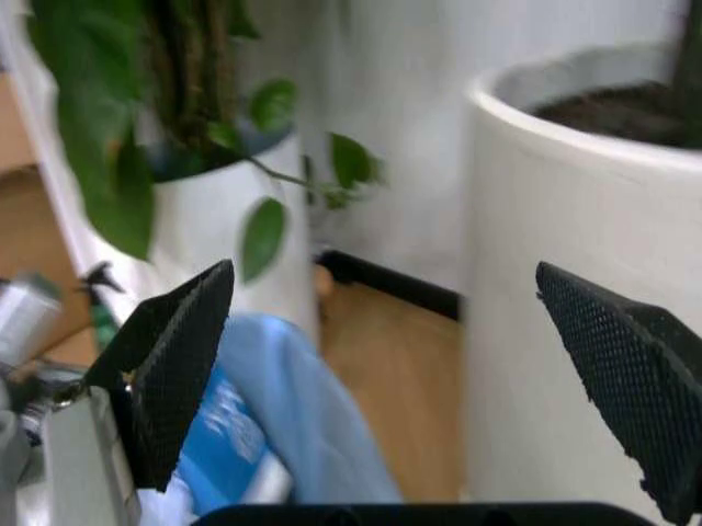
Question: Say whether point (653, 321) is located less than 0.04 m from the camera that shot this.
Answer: No

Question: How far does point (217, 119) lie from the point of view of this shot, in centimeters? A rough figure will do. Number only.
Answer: 66

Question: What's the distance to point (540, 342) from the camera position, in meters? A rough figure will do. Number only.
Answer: 0.24

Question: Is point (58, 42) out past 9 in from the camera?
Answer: Yes

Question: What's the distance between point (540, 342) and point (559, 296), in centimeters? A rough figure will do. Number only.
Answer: 15

